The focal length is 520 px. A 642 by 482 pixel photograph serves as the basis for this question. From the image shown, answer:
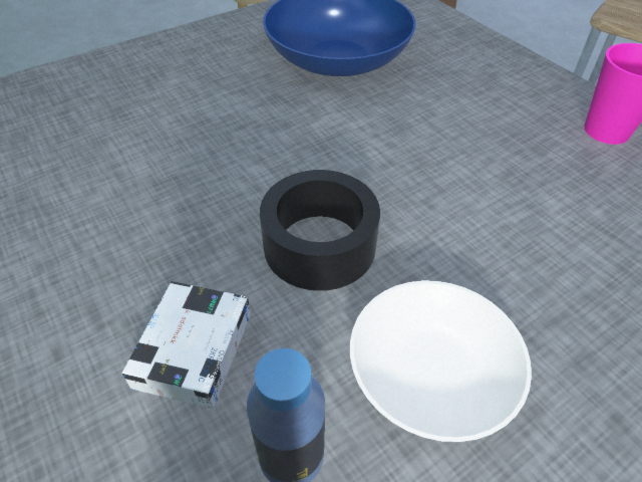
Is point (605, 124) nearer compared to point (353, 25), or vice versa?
point (605, 124)

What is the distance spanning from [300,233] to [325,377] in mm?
152

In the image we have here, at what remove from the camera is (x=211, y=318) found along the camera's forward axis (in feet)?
1.335

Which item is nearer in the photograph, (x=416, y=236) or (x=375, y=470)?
(x=375, y=470)

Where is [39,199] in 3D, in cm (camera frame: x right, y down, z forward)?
(-28.7, -4.2, 53.2)

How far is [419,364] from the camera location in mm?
407

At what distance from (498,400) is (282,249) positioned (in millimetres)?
201

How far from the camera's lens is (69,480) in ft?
1.158

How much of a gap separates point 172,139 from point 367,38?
32.5 centimetres

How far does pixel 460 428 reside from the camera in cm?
36.3

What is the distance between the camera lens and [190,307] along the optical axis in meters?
0.414

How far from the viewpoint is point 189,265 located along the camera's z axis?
0.476 m

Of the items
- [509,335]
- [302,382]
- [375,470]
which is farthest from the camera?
[509,335]

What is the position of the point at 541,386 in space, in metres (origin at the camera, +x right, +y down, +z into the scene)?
(0.169, 0.111, 0.400)

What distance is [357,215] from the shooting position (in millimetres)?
484

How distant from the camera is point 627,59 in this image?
578 millimetres

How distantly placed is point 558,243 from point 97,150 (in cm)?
49.5
